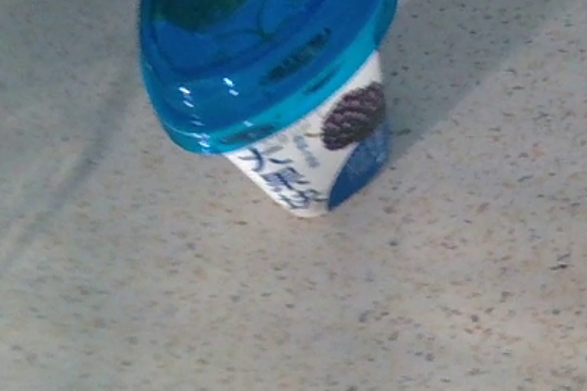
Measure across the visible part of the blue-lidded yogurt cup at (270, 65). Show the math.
Actual size ~ 8.9 cm
Edges: (140, 60), (380, 71)
Size in pixels = sqrt((380 - 140)**2 + (71 - 60)**2) = 240 px
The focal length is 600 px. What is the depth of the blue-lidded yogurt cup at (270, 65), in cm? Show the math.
Distance from the camera = focal length * actual size / size in pixels = 600 * 8.9 / 240 = 22.2 cm
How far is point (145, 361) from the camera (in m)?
0.27
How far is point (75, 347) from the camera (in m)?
0.28
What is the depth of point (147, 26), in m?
0.22
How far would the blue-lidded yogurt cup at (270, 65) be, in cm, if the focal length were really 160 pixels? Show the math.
Distance from the camera = focal length * actual size / size in pixels = 160 * 8.9 / 240 = 5.9 cm
